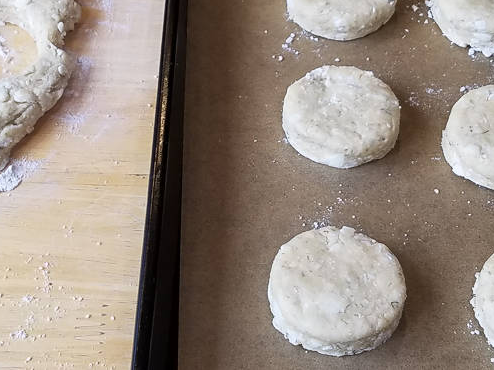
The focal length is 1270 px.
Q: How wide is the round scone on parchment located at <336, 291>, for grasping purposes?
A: 5.6 cm
